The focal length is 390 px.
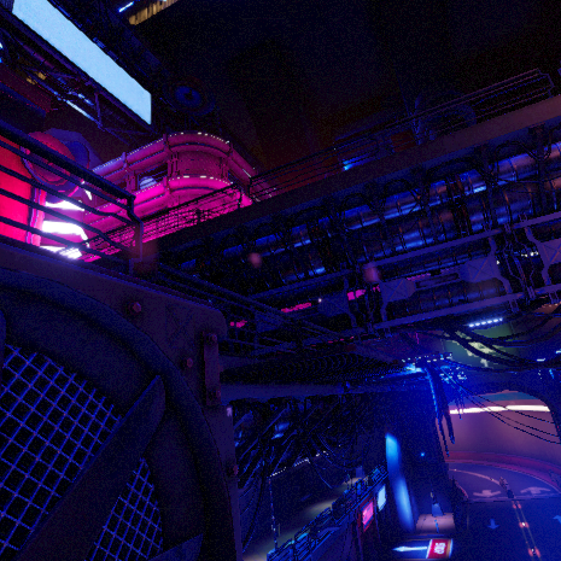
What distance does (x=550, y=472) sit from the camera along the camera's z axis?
4569 centimetres

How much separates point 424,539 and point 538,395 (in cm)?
1999

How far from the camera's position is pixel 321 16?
5747cm

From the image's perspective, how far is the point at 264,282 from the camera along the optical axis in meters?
16.0

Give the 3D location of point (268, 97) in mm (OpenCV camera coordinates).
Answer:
(-1804, -31108, 64147)

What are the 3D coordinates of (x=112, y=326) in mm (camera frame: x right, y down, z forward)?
(-1197, 321, 2895)

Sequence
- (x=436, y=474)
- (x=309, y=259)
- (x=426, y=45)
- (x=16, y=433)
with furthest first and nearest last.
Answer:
1. (x=426, y=45)
2. (x=436, y=474)
3. (x=309, y=259)
4. (x=16, y=433)

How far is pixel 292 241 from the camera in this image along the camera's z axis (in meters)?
14.4

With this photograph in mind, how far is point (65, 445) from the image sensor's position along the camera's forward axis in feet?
8.91

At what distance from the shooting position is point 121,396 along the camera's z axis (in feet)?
10.5

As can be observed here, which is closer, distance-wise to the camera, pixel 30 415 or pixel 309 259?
pixel 30 415

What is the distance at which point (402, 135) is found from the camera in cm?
6288

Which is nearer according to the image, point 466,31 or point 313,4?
point 313,4

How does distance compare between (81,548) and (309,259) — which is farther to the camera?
(309,259)

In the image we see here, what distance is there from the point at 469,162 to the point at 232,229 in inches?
335

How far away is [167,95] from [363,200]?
29.1 metres

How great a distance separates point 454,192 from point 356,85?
68531 millimetres

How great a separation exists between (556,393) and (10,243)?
159 ft

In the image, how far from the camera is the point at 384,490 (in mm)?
36076

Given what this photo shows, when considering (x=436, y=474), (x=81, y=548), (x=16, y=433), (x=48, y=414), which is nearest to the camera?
(x=81, y=548)

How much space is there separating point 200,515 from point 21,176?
3389mm

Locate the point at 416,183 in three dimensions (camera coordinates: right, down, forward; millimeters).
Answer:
(4791, -3394, 13026)

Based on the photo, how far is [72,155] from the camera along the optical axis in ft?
98.4
